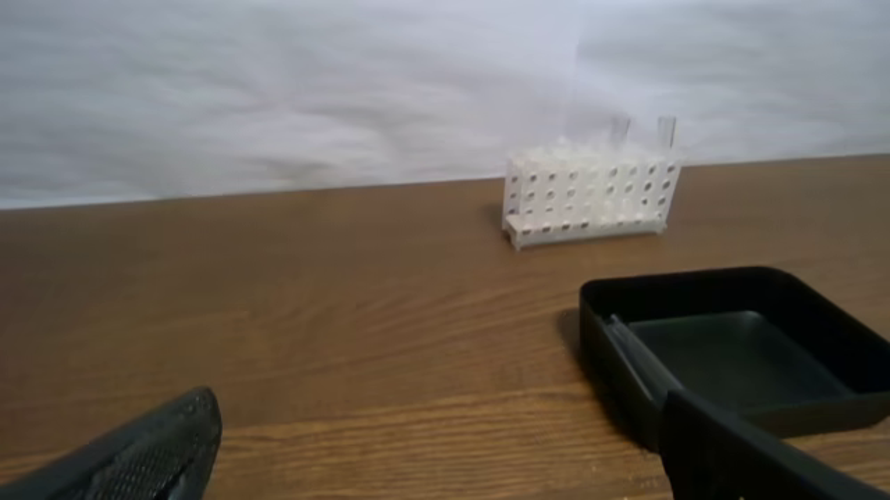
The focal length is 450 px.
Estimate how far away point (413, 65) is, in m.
0.554
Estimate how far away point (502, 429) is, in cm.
28.9
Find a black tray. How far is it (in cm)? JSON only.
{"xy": [758, 345], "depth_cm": 35.3}
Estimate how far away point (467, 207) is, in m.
0.567
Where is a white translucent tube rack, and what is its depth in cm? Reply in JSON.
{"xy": [586, 189], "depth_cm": 45.8}
